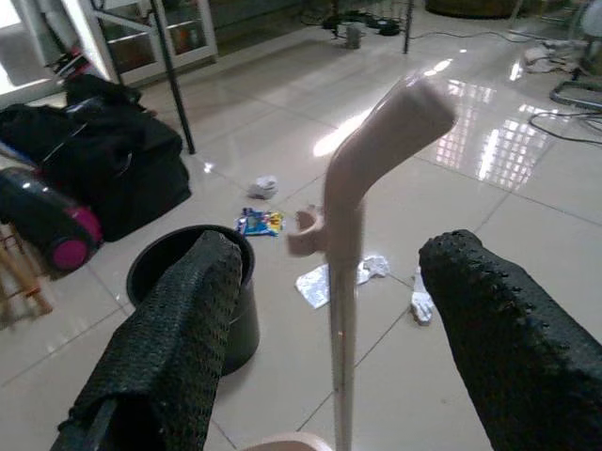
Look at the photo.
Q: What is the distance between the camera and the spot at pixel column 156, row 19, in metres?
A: 1.192 metres
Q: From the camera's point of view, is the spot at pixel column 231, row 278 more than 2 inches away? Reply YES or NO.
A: YES
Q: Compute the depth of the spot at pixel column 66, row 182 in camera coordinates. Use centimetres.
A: 100.9 centimetres
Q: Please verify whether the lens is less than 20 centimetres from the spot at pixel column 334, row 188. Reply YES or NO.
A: YES
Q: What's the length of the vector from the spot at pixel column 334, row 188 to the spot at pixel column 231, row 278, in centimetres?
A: 7.3 centimetres
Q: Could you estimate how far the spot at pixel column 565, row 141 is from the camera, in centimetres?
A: 137.1 centimetres
